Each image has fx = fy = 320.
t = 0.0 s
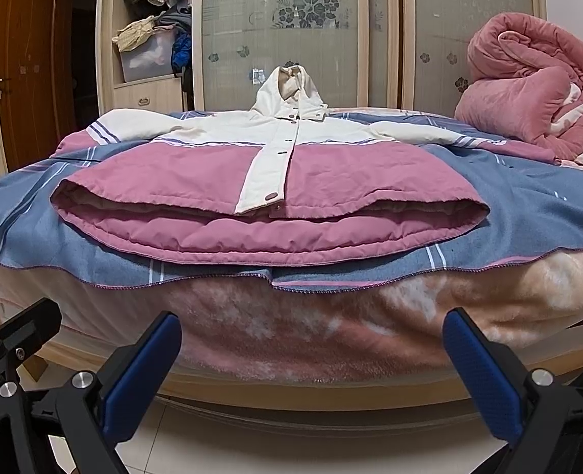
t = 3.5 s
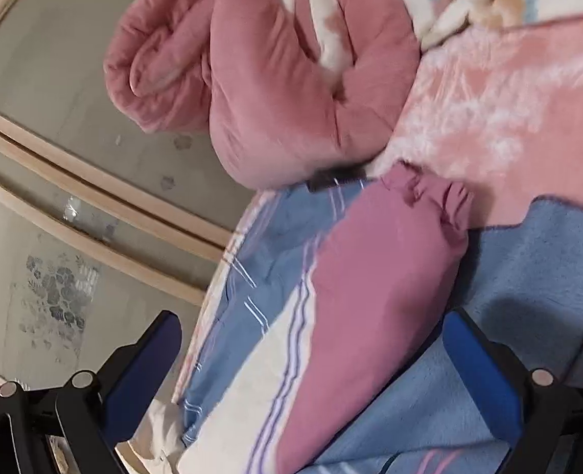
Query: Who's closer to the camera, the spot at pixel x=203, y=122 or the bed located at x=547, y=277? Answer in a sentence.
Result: Out of the spot at pixel x=203, y=122 and the bed located at x=547, y=277, closest to the camera is the bed located at x=547, y=277.
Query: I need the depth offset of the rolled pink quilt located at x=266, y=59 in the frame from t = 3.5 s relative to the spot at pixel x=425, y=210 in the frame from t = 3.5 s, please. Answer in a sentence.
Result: Measured from the camera, the rolled pink quilt located at x=266, y=59 in the frame from t = 3.5 s sits behind the spot at pixel x=425, y=210 in the frame from t = 3.5 s by 18 cm.
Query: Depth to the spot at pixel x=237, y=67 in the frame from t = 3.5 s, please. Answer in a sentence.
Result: The spot at pixel x=237, y=67 in the frame from t = 3.5 s has a depth from the camera of 37 cm.
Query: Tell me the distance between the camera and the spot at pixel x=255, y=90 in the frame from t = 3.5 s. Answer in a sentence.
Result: In camera coordinates, the spot at pixel x=255, y=90 in the frame from t = 3.5 s has a depth of 36 cm.
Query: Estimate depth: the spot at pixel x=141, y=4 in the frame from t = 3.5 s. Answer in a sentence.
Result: The z-distance from the camera to the spot at pixel x=141, y=4 in the frame from t = 3.5 s is 43 cm.
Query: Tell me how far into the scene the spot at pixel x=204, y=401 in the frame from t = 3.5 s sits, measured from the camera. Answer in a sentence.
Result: The spot at pixel x=204, y=401 in the frame from t = 3.5 s has a depth from the camera of 55 cm.
